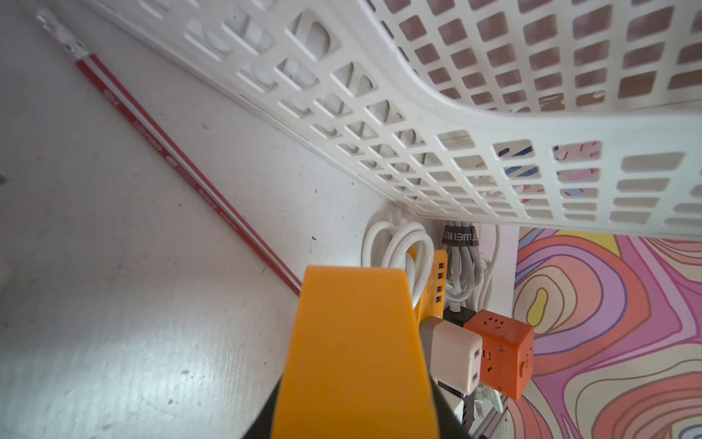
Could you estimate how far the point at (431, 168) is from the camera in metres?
0.145

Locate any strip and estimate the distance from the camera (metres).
(432, 291), 0.235m

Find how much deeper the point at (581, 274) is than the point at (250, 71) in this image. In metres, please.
0.457

